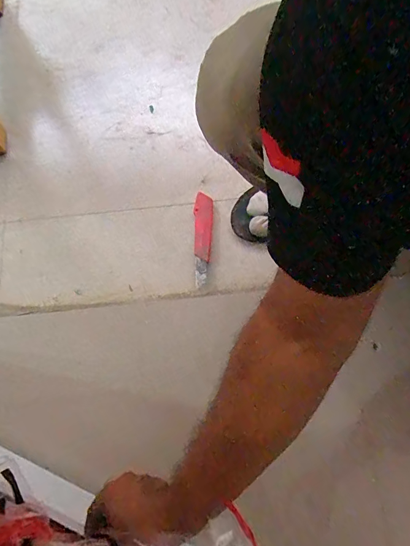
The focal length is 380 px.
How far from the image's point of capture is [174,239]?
26.33 inches

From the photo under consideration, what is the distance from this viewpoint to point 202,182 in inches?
27.30

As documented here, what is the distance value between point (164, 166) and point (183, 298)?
0.26 meters

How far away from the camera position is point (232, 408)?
1.112ft

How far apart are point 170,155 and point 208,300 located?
29.2 centimetres

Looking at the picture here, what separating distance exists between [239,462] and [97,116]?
0.68 m

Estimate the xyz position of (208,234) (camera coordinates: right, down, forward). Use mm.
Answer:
(7, -68, 657)

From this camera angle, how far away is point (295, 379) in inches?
13.01

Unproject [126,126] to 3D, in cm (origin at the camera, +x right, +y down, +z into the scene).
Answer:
(-15.5, -28.8, 73.8)

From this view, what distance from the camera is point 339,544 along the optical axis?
1.727ft

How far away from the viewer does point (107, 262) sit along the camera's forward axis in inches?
25.73

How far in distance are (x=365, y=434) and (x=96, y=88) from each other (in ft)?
2.64

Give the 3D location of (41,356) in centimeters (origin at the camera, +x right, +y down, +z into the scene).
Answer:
(-26.3, 13.4, 60.5)

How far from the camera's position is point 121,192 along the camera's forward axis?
27.34 inches

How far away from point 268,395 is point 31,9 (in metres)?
1.01

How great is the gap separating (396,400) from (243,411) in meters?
0.36

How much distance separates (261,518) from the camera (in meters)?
0.54

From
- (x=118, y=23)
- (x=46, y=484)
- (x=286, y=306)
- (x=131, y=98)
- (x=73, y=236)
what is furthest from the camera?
(x=118, y=23)

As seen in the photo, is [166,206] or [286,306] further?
[166,206]

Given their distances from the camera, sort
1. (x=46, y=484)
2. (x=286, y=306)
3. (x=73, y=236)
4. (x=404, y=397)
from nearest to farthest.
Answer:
1. (x=286, y=306)
2. (x=46, y=484)
3. (x=404, y=397)
4. (x=73, y=236)

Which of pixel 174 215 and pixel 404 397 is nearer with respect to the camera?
pixel 404 397

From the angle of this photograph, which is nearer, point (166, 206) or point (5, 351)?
point (5, 351)

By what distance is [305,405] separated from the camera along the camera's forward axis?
0.33 m
